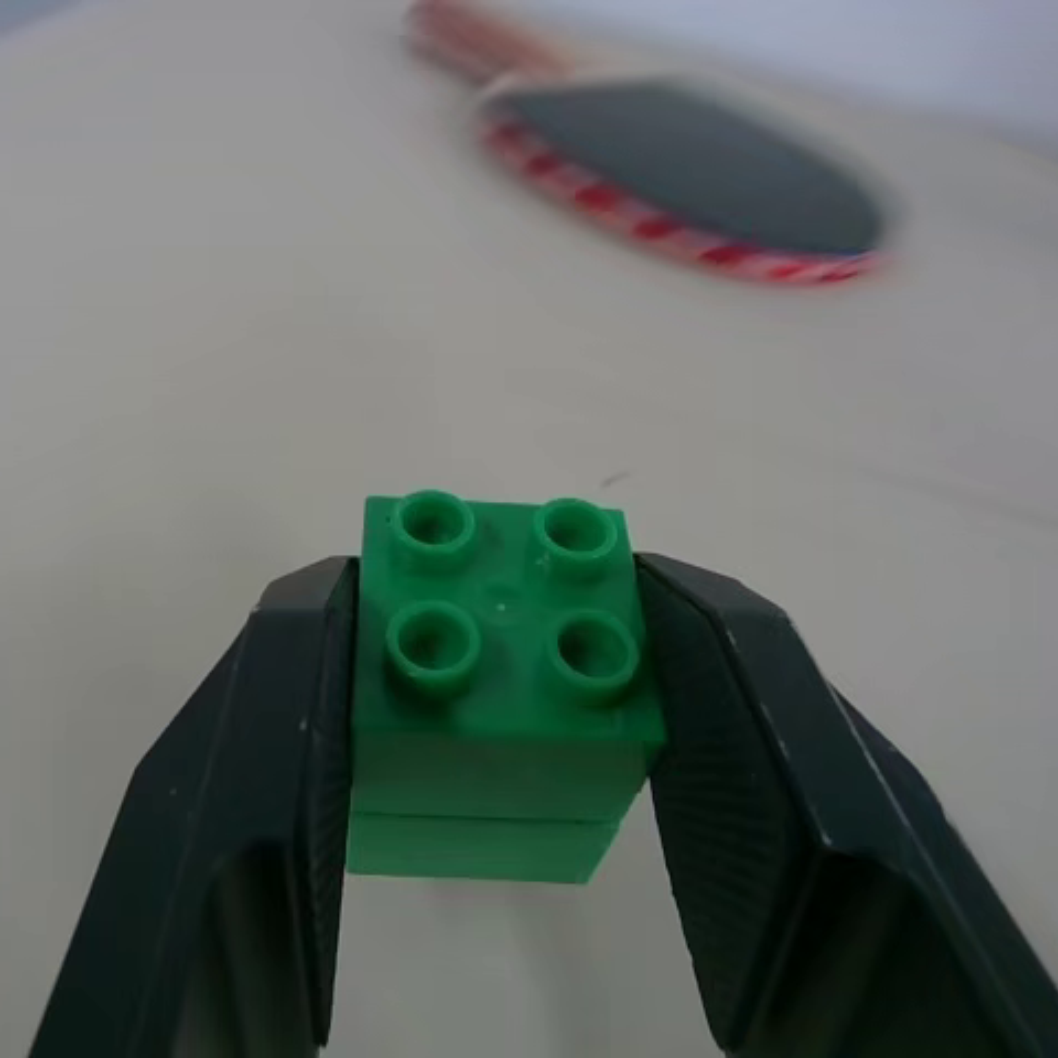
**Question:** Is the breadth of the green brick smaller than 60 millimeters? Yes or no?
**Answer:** yes

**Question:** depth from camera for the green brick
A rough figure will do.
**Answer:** 84 millimeters.

